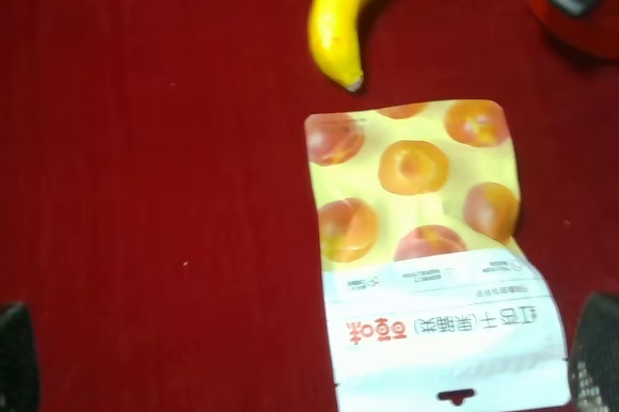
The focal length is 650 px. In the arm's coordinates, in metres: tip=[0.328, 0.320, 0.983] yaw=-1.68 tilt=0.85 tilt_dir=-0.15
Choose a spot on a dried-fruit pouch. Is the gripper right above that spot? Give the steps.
Dried-fruit pouch: pixel (444, 326)
Spot straight below the gripper: below the image
Error right in the image ≈ 0.101 m
Error up in the image ≈ 0.061 m
Image right, in the arm's axes = (cos(yaw), sin(yaw)) = (cos(-1.68), sin(-1.68)) = (-0.109, -0.994)
Image up, in the arm's axes = (-sin(yaw), cos(yaw)) = (0.994, -0.109)
Move = error right * image right + error up * image up = 0.101 * (-0.109, -0.994) + 0.061 * (0.994, -0.109) = (0.050, -0.107) m
New position = tip + move = (0.328, 0.320) + (0.050, -0.107) = (0.378, 0.213) m
Distance to move = sqrt(0.050^2 + (-0.107)^2) = 0.118 m
Lined up (within 0.02 m)? 0.118 >= 0.02, so no
